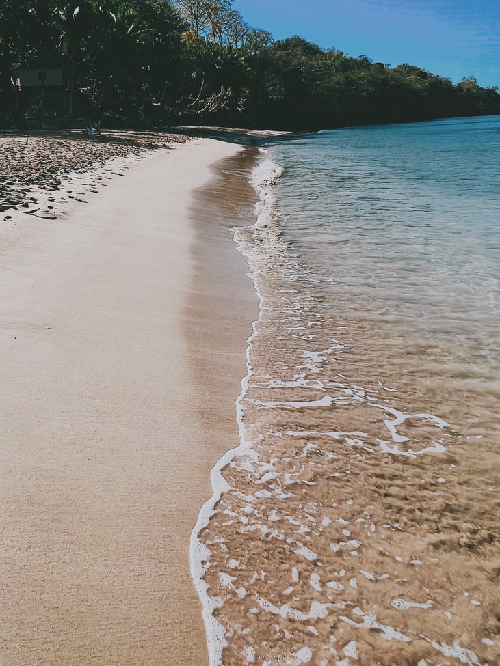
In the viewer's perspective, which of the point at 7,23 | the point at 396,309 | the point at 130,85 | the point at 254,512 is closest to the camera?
the point at 254,512

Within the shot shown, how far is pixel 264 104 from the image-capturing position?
58.7m

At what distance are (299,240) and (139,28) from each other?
1374 inches

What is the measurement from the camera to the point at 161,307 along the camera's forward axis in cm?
500

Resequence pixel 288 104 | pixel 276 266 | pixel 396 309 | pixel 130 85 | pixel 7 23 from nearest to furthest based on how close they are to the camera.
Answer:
pixel 396 309, pixel 276 266, pixel 7 23, pixel 130 85, pixel 288 104

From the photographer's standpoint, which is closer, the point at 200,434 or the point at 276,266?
the point at 200,434

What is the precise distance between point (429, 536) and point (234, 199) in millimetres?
12228

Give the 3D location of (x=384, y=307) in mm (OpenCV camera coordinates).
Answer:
(1400, -349, 5941)

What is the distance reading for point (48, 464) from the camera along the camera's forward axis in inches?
103

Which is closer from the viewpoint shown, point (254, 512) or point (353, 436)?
point (254, 512)

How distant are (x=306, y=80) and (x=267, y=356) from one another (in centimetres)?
6900

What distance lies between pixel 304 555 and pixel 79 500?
41.0 inches

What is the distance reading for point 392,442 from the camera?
3521mm

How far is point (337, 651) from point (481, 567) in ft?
2.90

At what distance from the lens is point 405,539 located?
9.07ft

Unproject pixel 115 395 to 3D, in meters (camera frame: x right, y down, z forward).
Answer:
(-0.87, 0.37, 3.33)

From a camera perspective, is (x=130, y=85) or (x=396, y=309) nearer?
(x=396, y=309)

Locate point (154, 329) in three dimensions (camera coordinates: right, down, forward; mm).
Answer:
(-836, -63, 4452)

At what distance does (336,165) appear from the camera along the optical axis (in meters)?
24.0

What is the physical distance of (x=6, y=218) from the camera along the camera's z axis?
6.51 m

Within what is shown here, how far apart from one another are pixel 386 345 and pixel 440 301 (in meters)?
1.66

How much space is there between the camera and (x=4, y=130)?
926 inches

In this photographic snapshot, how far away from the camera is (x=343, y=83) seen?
76136mm
